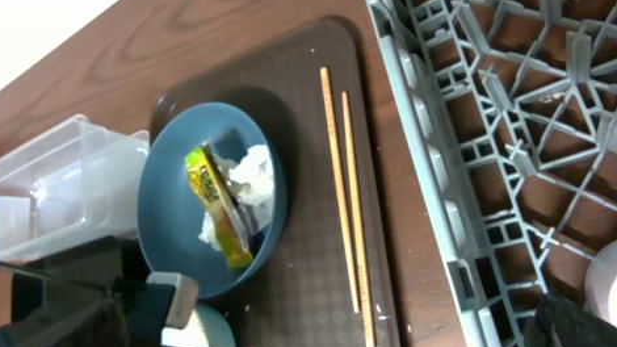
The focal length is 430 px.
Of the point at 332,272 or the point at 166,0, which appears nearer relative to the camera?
the point at 332,272

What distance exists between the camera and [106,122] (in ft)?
2.087

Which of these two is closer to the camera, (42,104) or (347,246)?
(347,246)

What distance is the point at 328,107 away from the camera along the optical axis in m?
0.423

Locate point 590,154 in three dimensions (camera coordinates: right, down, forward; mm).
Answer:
(197, -13, 291)

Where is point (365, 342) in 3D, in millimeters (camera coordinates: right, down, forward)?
(51, 149, 372)

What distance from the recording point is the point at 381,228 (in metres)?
0.375

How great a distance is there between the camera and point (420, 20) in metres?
0.378

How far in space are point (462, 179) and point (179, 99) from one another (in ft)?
1.234

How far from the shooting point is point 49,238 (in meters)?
0.496

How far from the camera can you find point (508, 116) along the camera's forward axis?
31.9 centimetres

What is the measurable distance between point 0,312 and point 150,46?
1.718 ft

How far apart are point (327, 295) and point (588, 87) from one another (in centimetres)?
27.2

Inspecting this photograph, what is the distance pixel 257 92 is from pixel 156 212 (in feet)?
0.595

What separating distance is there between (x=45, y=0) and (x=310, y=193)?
1.740 ft

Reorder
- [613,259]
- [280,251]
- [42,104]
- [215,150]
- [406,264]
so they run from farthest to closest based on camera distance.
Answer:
[42,104] > [215,150] > [280,251] > [406,264] > [613,259]

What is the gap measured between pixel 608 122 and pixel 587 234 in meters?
0.087

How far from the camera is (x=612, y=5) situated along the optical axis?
30.3cm

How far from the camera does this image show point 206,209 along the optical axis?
0.455m

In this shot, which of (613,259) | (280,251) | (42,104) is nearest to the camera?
(613,259)

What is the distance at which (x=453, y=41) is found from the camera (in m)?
0.357

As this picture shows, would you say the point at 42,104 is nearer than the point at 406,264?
No

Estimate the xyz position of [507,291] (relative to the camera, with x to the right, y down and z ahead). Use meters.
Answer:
(0.146, 0.086, 0.306)
